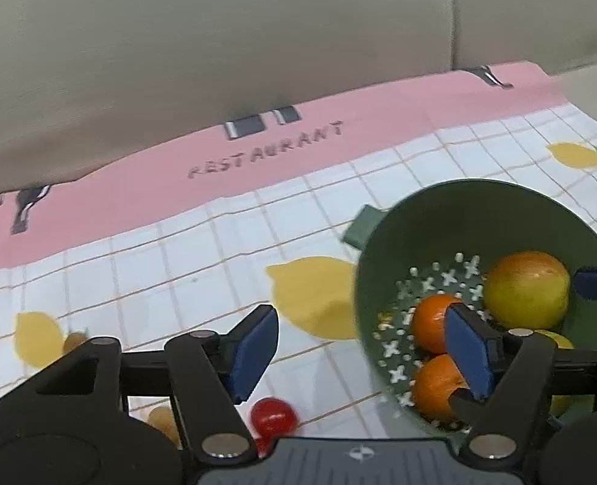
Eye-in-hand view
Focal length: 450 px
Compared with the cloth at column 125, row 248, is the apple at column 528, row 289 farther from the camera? no
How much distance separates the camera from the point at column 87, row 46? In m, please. It's 0.412 m away.
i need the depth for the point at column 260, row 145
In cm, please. Roughly 45.9 cm from the viewpoint.
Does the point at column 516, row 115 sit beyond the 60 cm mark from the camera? no
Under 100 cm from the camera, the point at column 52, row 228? yes
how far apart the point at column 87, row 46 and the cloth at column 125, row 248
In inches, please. My estimate is 8.7 in.
